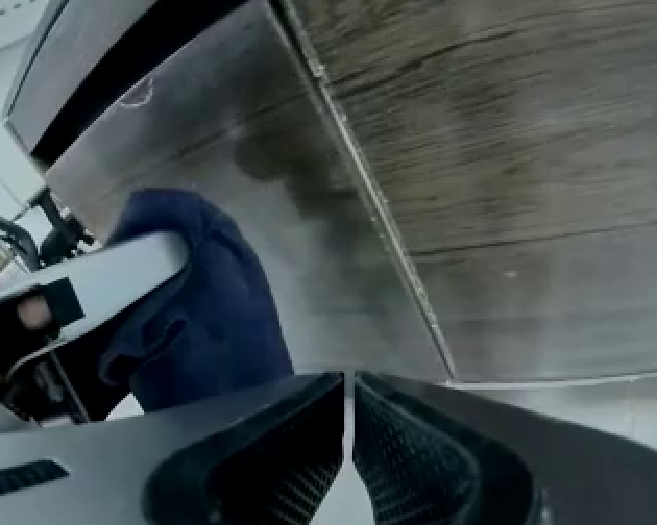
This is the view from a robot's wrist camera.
**Along the viewing direction, how far away is the surface at <543, 161>?
A. 29 centimeters
B. 14 centimeters
C. 21 centimeters**
B

**How far is the cloth at <201, 296> from me, looking through this camera?
A. 10 centimeters
B. 17 centimeters
C. 6 centimeters
D. 29 centimeters**
B

**How far away does the surface at <338, 146> sit from the point where this was shot?
A. 10 centimeters
B. 18 centimeters**
B

**which is nearer, the surface at <370, 109> or the surface at <466, 69>
A. the surface at <370, 109>
B. the surface at <466, 69>**
B

**What's the camera depth reading for the surface at <94, 215>?
A. 55 centimeters
B. 33 centimeters**
B

